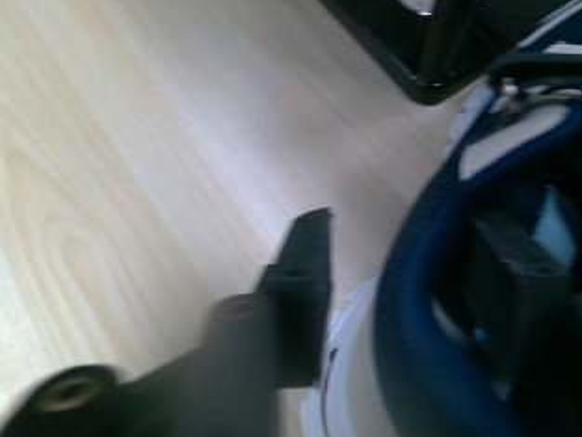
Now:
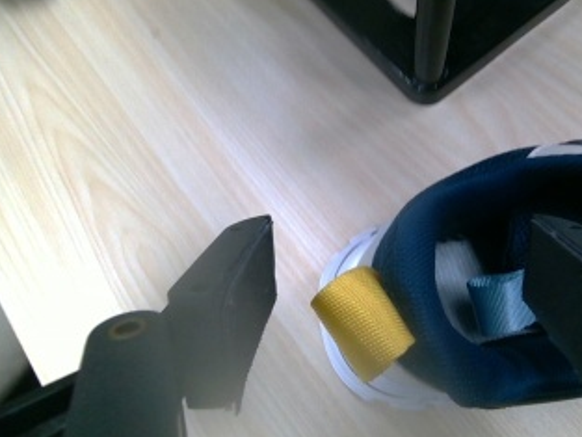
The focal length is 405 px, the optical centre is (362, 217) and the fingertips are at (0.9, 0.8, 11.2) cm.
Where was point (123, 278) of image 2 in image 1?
[40, 277]
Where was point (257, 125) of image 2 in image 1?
[233, 107]
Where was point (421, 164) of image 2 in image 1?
[419, 167]
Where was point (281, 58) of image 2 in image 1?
[267, 40]
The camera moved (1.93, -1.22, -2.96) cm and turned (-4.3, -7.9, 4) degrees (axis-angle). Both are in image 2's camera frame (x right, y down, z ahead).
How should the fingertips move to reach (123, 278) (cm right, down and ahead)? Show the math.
In image 1: (40, 277)
Lens distortion: small
With the camera's turn undone = (40, 277) rotated by (4.3, 7.9, -4) degrees = (128, 260)
Shift in y = 260 - 278 = -18 px
Pixels from centre = 260 - 217 = 43 px
Depth = (focal length * move down - pixels from centre * move ahead) / shift = (405 * (-1.22) - 43 * (-2.96)) / (-18) = (-494.1 - (-127.28)) / (-18) = -366.82 / (-18) = 20.4 cm
Right of the camera: about -12.2 cm
Down from the camera: about 3.1 cm
From the fingertips = (right, down, depth) - fingertips = (-12.2, 3.1, 20.4) - (0.9, 0.8, 11.2) = (-13.1, 2.3, 9.2) cm
Between the fingers? no
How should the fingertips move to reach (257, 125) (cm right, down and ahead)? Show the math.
In image 1: (233, 107)
Lens distortion: small
With the camera's turn undone = (233, 107) rotated by (4.3, 7.9, -4) degrees = (282, 85)
Shift in y = 85 - 125 = -40 px
Pixels from centre = 85 - 217 = -132 px
Depth = (focal length * move down - pixels from centre * move ahead) / shift = (405 * (-1.22) - (-132) * (-2.96)) / (-40) = (-494.1 - 390.72) / (-40) = -884.82 / (-40) = 22.1 cm
Right of the camera = (x - centre x) * depth / focal length = (257 - 362) * 22.1 / 405 = -5.7 cm
Down from the camera = (y - centre y) * depth / focal length = (125 - 217) * 22.1 / 405 = -5.0 cm
From the fingertips = (right, down, depth) - fingertips = (-5.7, -5.0, 22.1) - (0.9, 0.8, 11.2) = (-6.6, -5.8, 10.9) cm
Between the fingers? no
